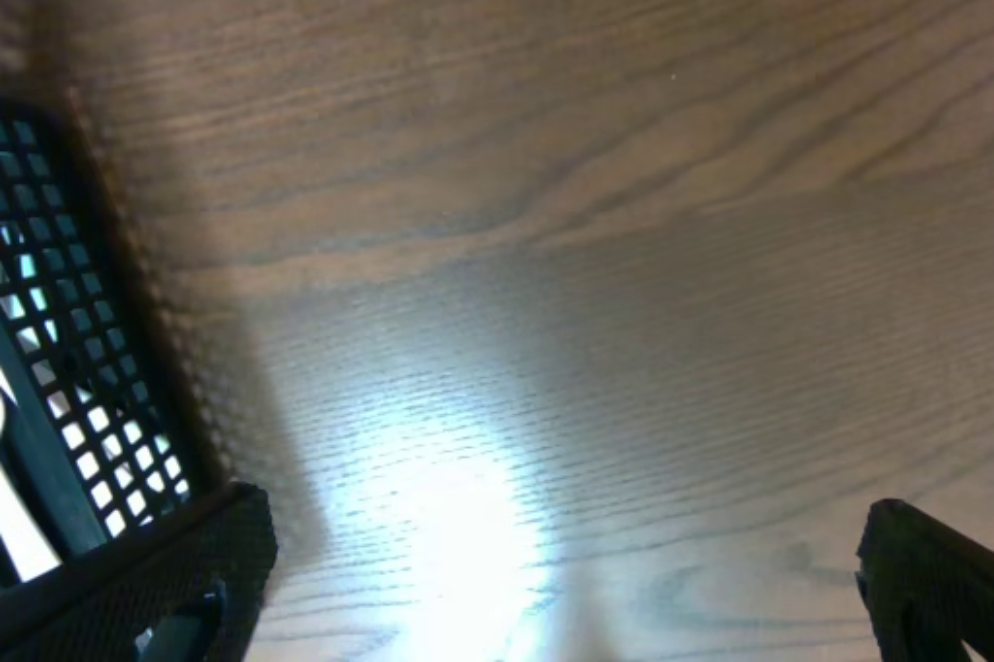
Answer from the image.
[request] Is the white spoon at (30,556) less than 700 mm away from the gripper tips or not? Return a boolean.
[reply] true
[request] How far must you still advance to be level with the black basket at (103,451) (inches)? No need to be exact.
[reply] Looks like 5 in.
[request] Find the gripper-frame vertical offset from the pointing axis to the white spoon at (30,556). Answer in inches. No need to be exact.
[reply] It's 6 in down in the gripper's frame.
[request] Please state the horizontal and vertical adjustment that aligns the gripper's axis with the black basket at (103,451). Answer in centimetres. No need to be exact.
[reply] Move 18 cm left and 8 cm down.
